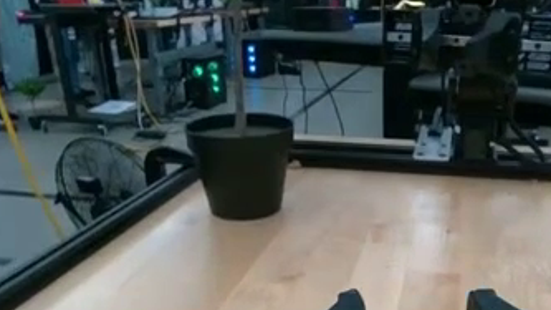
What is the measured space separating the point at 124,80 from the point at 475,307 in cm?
486.1

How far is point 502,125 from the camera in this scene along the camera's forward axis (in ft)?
2.32

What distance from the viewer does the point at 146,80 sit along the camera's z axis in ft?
15.59

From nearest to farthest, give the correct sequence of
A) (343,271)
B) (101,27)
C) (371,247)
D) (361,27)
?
1. (343,271)
2. (371,247)
3. (361,27)
4. (101,27)

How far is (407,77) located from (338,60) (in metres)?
0.18

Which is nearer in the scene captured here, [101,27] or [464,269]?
[464,269]

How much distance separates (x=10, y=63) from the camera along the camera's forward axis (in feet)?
15.03

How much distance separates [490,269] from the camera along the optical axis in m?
0.46

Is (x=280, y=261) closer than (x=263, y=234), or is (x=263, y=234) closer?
(x=280, y=261)

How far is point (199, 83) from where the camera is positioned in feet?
16.43

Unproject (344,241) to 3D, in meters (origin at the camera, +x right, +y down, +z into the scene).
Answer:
(0.071, 0.087, 0.535)

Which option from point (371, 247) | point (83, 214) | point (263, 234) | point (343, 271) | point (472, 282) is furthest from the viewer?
point (83, 214)

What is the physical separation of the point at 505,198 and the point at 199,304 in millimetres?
391

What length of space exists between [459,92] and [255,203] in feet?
1.02

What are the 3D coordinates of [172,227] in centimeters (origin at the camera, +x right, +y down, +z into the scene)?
(-10.6, 7.8, 58.8)

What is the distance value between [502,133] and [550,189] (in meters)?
0.12

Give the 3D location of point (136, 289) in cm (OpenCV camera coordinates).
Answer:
(-11.6, 11.4, 46.8)

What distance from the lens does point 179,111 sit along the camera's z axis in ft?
16.15

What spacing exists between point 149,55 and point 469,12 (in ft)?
14.03

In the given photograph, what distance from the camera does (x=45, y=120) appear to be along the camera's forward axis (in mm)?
4499

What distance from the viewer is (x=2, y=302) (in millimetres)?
449

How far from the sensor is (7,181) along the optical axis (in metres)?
3.40

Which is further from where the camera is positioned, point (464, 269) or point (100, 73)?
point (100, 73)
